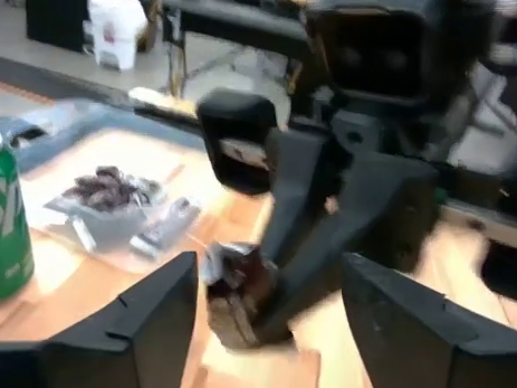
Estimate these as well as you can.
the bar seen at (x=237, y=272) L-R distance from jaws: left: 1 centimetre
the bar seen at (x=237, y=272) camera distance: 11 centimetres
